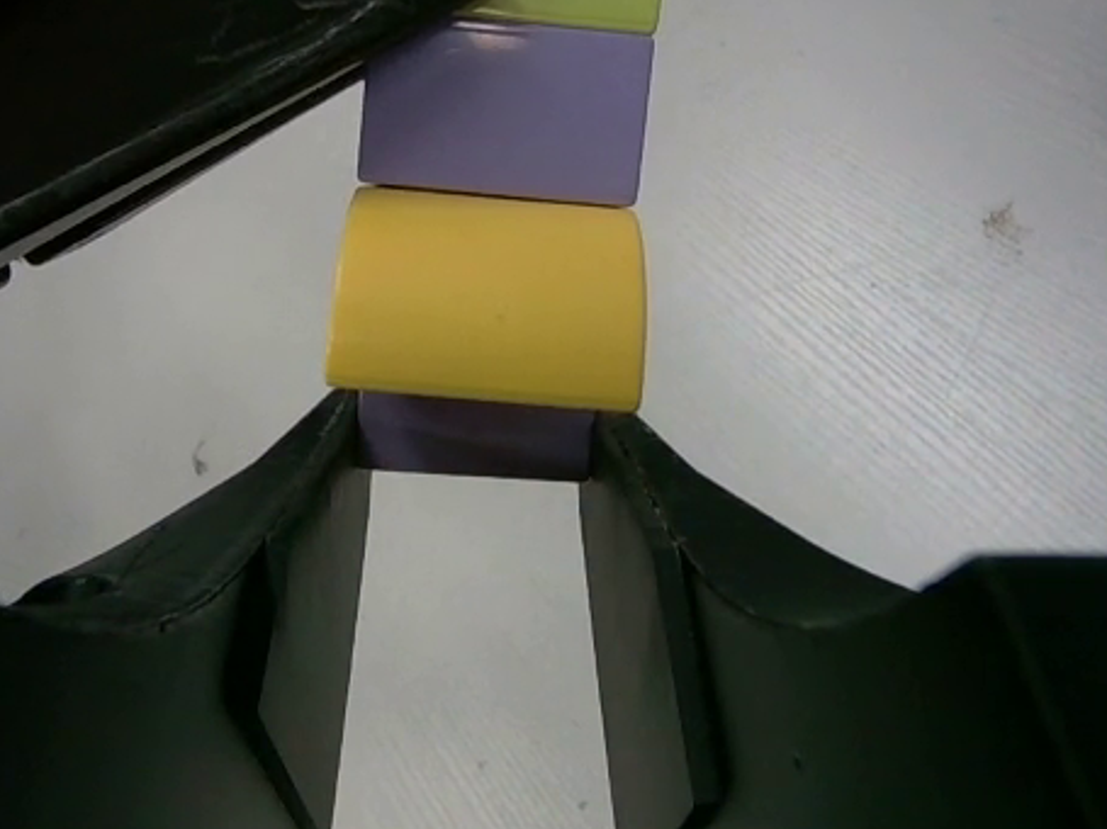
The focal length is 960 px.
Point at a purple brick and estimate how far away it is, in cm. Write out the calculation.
Location: (507, 110)
Endpoints: (366, 96), (643, 121)
Size in the image = sqrt((643 - 366)**2 + (121 - 96)**2) = 278 px
Actual size ~ 3.2 cm
Depth = focal length * actual size / size in the image = 960 * 3.2 / 278 = 11.1 cm
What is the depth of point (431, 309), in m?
0.102
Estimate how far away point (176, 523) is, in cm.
9.3
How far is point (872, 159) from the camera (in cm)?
36.6
